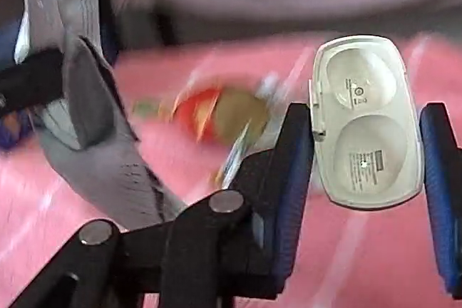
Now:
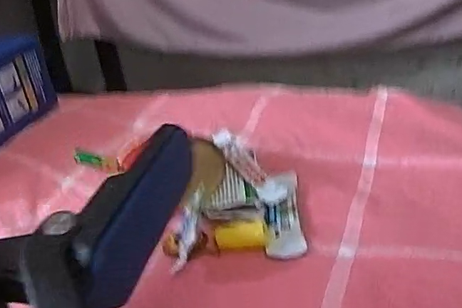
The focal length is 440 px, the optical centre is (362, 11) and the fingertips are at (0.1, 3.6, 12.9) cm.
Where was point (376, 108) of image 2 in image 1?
[411, 59]
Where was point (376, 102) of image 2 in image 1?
[412, 54]
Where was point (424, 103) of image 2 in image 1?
[457, 51]
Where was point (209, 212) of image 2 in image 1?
[251, 151]
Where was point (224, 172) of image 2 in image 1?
[266, 114]
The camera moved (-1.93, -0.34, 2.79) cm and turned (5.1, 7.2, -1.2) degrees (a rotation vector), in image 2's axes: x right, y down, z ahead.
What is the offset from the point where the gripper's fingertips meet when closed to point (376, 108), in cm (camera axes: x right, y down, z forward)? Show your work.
Same point in image 1: (411, 59)
Lens distortion: small
Corrected for the turn = (411, 59) rotated by (-5.1, -7.2, 1.2) degrees = (354, 99)
Shift in x = 354 - 376 = -22 px
Pixels from centre = 354 - 362 = -8 px
Depth = (focal length × move right - pixels from centre × move ahead) / shift = (440 × (-1.93) - (-8) × 2.79) / (-22) = (-849.2 - (-22.32)) / (-22) = -826.88 / (-22) = 37.6 cm
Right of the camera = (x - centre x) × depth / focal length = (376 - 362) × 37.6 / 440 = 1.2 cm
Down from the camera = (y - centre y) × depth / focal length = (108 - 11) × 37.6 / 440 = 8.3 cm
From the fingertips = (right, down, depth) - fingertips = (1.2, 8.3, 37.6) - (0.1, 3.6, 12.9) = (1.1, 4.7, 24.7) cm
Between the fingers? no
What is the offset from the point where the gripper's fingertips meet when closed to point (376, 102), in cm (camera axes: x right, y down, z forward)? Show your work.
Same point in image 1: (412, 54)
Lens distortion: small
Corrected for the turn = (412, 54) rotated by (-5.1, -7.2, 1.2) degrees = (355, 94)
Shift in x = 355 - 376 = -21 px
Pixels from centre = 355 - 362 = -7 px
Depth = (focal length × move right - pixels from centre × move ahead) / shift = (440 × (-1.93) - (-7) × 2.79) / (-21) = (-849.2 - (-19.53)) / (-21) = -829.67 / (-21) = 39.5 cm
Right of the camera = (x - centre x) × depth / focal length = (376 - 362) × 39.5 / 440 = 1.3 cm
Down from the camera = (y - centre y) × depth / focal length = (102 - 11) × 39.5 / 440 = 8.2 cm
From the fingertips = (right, down, depth) - fingertips = (1.3, 8.2, 39.5) - (0.1, 3.6, 12.9) = (1.2, 4.6, 26.6) cm
Between the fingers? no
